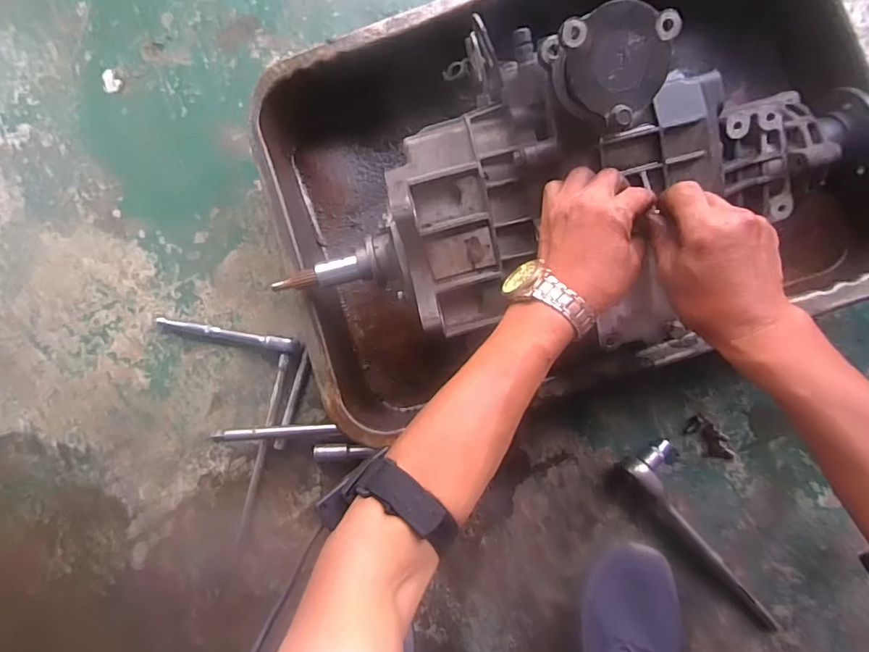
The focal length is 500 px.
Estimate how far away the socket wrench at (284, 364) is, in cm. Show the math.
Edges: (158, 317), (243, 539)
Actual span across the view ≈ 30.4 cm
Span in pixels = √((243 - 158)² + (539 - 317)²) = 238 px
Distance from the camera = focal length · actual span / span in pixels = 500 · 30.4 / 238 = 63.9 cm
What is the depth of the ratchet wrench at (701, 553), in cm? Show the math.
Edges: (660, 440), (772, 631)
Actual span across the view ≈ 25.0 cm
Span in pixels = √((772 - 660)² + (631 - 440)²) = 221 px
Distance from the camera = focal length · actual span / span in pixels = 500 · 25.0 / 221 = 56.6 cm
